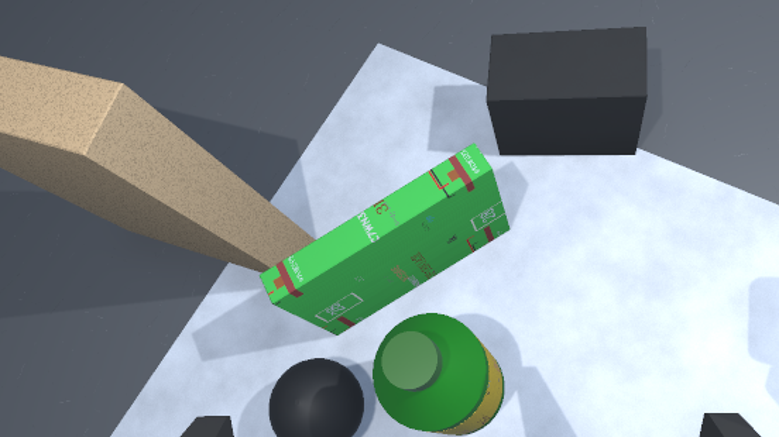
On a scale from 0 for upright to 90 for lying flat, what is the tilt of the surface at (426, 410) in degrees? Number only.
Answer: 37
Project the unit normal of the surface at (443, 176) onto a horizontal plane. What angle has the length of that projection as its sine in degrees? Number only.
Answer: 0
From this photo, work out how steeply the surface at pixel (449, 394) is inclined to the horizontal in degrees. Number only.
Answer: 53
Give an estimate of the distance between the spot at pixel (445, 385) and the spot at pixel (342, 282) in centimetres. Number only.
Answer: 11.2
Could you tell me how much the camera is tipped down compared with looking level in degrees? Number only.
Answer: 63
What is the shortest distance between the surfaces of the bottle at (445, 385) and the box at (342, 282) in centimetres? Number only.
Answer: 5.0
